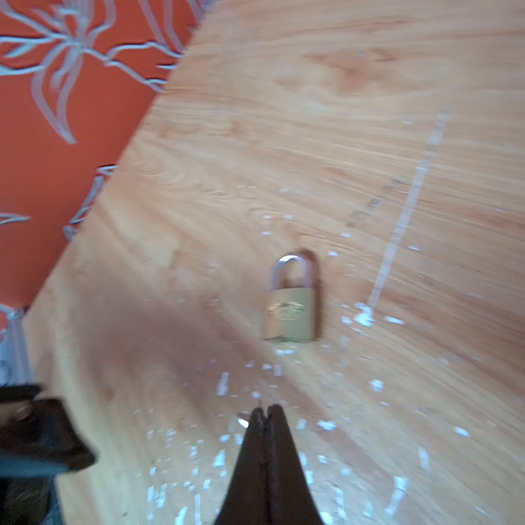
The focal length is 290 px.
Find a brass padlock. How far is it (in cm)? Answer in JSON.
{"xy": [290, 303], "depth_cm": 24.2}
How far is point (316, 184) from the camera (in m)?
0.291
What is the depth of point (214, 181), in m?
0.388
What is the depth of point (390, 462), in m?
0.182
